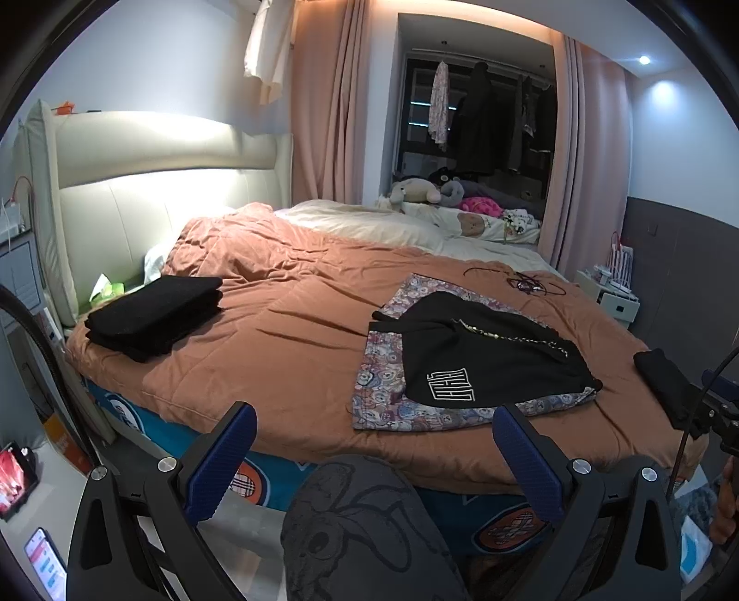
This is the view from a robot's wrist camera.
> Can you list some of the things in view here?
Bed, headboard, clothes, curtains, window, stuffed toys, phone, gripper arms
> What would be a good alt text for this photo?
A bedroom seen between two dark gripper arms, with clothing laid out on a large bed in front of a curtained window.
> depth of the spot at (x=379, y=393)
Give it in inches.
16 inches
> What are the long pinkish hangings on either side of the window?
They are curtains.
